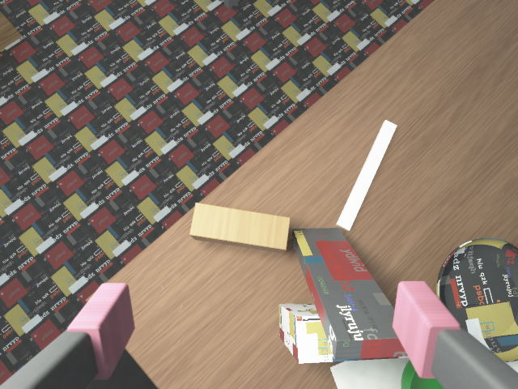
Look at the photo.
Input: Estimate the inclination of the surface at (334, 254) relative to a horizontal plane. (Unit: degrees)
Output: 57 deg
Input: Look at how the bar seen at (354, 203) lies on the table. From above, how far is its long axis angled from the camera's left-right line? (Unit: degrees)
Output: 63 deg
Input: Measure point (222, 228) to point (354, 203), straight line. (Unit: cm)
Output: 17.7 centimeters
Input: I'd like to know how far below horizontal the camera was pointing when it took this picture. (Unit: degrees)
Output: 77 deg
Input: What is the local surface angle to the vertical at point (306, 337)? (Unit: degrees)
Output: 90 deg
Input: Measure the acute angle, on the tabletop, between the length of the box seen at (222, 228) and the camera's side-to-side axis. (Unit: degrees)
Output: 8 deg
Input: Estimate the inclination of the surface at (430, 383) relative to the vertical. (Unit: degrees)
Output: 90 deg
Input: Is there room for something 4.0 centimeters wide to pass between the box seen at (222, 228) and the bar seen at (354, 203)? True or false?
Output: True
